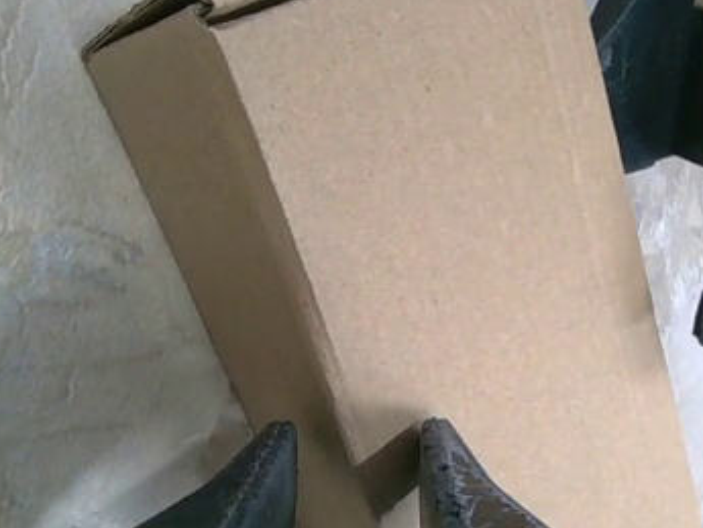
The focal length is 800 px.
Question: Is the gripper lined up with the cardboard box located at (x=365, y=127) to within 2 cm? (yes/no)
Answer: No.

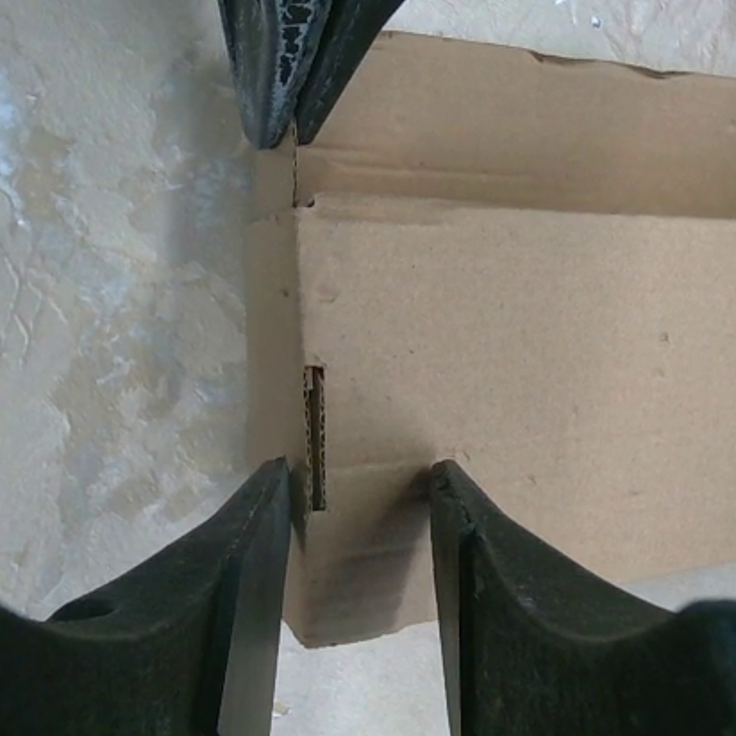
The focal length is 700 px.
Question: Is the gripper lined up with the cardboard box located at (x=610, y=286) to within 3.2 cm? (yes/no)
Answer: No.

